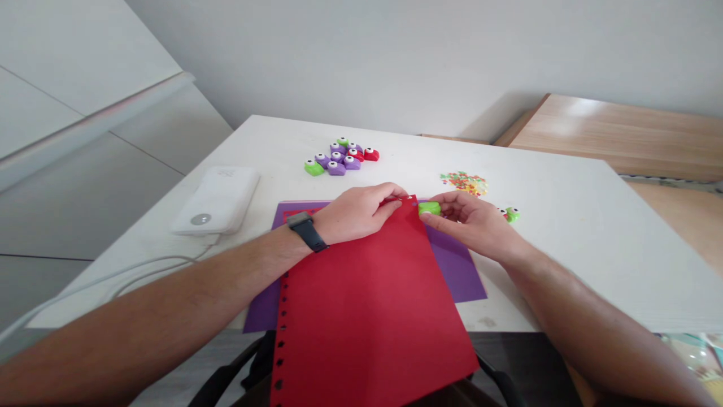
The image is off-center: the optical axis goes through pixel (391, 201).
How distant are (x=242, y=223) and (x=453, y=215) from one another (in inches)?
12.79

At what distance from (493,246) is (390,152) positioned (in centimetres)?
32.3

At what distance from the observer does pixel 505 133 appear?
2.912ft

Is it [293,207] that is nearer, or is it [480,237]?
[480,237]

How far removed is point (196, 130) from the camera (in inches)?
21.07

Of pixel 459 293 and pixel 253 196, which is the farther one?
pixel 253 196

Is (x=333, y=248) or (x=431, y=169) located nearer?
(x=333, y=248)

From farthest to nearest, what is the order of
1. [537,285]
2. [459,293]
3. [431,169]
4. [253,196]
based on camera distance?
[431,169] → [253,196] → [459,293] → [537,285]

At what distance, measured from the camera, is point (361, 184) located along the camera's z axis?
1.119 feet

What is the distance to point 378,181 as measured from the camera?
13.81 inches

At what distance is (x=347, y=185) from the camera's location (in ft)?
1.097

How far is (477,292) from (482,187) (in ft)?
0.843

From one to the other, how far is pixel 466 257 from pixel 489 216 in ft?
0.376

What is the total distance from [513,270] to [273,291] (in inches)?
11.47

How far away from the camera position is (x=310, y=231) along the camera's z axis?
189 millimetres

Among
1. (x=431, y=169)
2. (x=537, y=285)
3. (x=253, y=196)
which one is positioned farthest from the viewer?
(x=431, y=169)

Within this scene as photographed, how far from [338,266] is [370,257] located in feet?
0.149

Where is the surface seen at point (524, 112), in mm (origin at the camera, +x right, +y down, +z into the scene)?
(590, -521, 780)

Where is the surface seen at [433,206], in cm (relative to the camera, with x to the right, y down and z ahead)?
(6.0, 1.0, 25.6)

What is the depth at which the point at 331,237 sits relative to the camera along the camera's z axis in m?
0.199

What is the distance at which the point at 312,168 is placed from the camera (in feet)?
1.060

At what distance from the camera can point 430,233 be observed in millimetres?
304

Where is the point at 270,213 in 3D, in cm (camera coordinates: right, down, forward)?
(-19.3, 2.6, 27.8)
